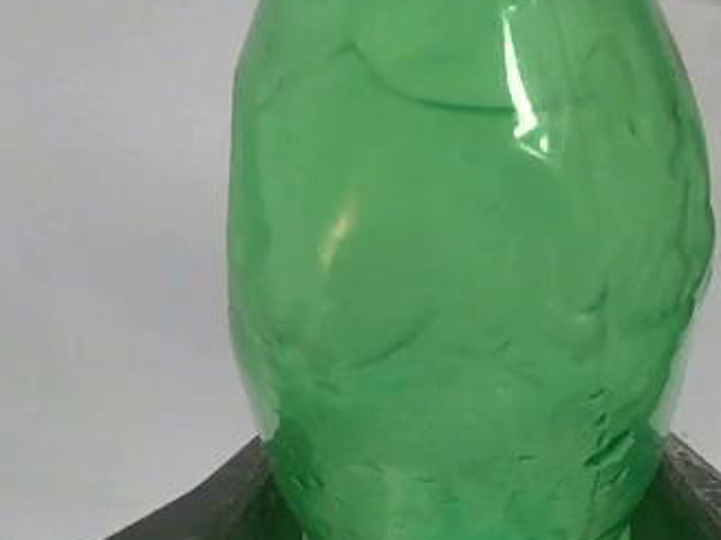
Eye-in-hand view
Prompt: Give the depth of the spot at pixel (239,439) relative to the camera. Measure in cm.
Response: Around 39.3 cm.

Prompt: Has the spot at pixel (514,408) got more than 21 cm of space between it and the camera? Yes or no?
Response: No.

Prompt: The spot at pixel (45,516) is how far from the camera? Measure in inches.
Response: About 16.9 in from the camera.

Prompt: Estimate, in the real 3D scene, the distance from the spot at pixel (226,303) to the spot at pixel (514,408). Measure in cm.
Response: approx 33.0 cm

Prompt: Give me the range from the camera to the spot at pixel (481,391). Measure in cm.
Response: The spot at pixel (481,391) sits about 8.9 cm away.

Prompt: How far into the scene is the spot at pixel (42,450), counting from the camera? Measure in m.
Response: 0.439 m from the camera.

